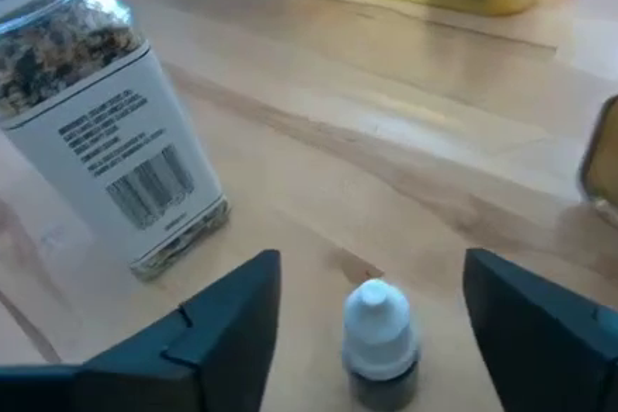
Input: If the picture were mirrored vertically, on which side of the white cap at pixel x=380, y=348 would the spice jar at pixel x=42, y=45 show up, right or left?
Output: Left
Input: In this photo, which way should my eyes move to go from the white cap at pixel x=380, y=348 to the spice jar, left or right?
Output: Left
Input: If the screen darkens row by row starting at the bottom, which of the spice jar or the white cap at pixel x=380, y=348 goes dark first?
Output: The white cap
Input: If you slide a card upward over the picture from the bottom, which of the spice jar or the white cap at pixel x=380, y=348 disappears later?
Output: The spice jar
